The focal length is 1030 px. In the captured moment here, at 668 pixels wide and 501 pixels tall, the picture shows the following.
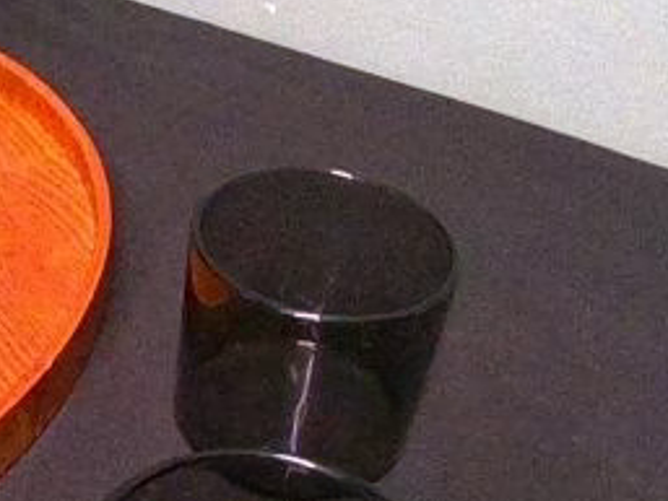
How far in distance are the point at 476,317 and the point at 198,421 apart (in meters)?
0.109

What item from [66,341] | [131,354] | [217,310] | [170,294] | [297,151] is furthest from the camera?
[297,151]

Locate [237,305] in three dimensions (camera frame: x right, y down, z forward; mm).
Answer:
(-22, 12, 228)

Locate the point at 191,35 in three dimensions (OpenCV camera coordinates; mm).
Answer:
(-67, -99, 478)

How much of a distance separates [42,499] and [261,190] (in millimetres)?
97

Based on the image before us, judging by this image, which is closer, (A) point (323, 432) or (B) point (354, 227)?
(A) point (323, 432)

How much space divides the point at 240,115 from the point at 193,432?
0.619 feet

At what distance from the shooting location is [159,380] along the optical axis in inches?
11.01

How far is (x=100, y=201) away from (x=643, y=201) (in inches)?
8.20

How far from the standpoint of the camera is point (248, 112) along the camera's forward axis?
1.380ft

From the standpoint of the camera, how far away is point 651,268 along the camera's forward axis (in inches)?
14.51

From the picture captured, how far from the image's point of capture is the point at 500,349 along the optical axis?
0.317m

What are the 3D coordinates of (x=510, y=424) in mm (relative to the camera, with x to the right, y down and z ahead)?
(48, 49, 288)

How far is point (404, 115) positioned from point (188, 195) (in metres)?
0.115

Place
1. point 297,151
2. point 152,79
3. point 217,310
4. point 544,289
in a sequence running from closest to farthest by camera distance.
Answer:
point 217,310 → point 544,289 → point 297,151 → point 152,79

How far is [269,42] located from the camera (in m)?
0.480

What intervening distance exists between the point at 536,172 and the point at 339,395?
8.10 inches

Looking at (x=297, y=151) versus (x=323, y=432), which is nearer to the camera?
(x=323, y=432)

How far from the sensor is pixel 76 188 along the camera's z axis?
346 mm

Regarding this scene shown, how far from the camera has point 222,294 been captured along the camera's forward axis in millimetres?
230

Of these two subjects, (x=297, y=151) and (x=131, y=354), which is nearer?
(x=131, y=354)

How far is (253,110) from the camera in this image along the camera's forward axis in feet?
1.389

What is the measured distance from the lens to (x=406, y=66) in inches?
18.65
